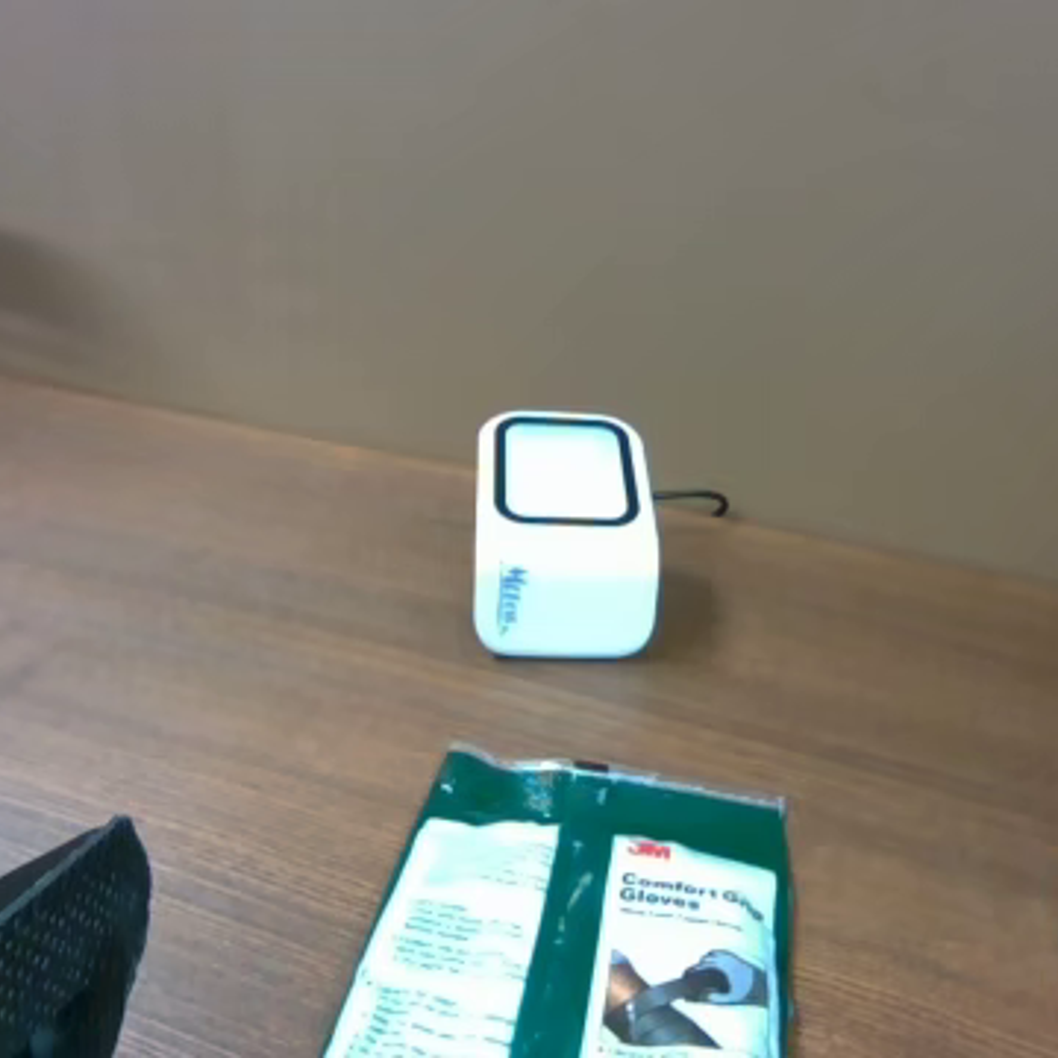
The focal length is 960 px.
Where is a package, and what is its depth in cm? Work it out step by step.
Location: (580, 930)
Endpoints: (383, 903), (792, 903)
Apparent size = 792 − 383 = 409 px
Real size ≈ 14.1 cm
Depth = focal length × real size / apparent size = 960 × 14.1 / 409 = 33.1 cm
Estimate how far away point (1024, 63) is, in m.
0.494
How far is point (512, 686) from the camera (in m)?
0.446
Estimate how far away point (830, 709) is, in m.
0.450
